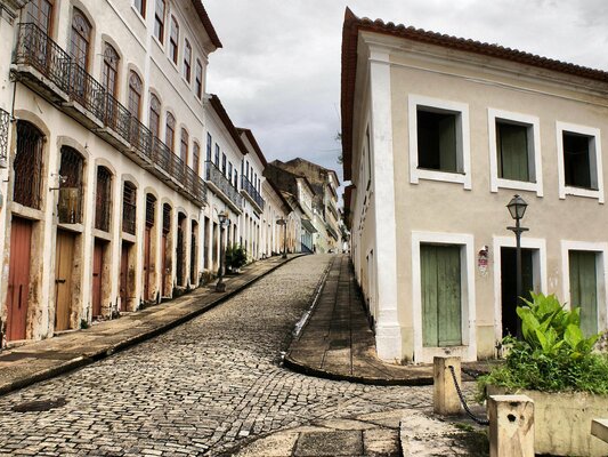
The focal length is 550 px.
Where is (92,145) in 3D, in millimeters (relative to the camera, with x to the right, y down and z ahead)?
(-4717, -1850, 12334)

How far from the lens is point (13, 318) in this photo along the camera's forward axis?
969cm

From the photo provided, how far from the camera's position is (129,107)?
14448 mm

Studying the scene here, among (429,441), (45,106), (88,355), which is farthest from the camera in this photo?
(45,106)

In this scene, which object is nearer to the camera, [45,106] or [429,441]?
[429,441]

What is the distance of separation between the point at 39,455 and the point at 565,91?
11100 millimetres

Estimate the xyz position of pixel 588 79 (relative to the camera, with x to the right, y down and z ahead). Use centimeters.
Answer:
(588, -308, 1119)

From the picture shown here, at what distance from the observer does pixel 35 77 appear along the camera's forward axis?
30.9 feet

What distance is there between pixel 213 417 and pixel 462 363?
524 cm

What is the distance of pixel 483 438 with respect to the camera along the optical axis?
4.16 metres

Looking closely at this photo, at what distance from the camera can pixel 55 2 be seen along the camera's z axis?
10813 millimetres

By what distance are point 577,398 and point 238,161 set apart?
2652cm

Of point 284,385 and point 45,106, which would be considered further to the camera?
point 45,106

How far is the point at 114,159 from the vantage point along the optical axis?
13.5 m

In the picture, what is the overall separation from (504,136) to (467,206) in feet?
6.53

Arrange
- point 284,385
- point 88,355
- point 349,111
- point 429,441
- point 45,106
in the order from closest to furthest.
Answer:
1. point 429,441
2. point 284,385
3. point 88,355
4. point 45,106
5. point 349,111

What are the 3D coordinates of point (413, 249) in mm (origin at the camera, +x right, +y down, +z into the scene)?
(1891, 364, 9398)

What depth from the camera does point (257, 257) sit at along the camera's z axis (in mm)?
34887

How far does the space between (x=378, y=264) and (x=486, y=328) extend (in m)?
2.41

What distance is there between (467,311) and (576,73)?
5431mm

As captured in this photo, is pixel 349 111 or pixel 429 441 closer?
pixel 429 441

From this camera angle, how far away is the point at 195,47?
808 inches

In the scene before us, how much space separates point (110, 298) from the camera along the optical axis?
1332cm
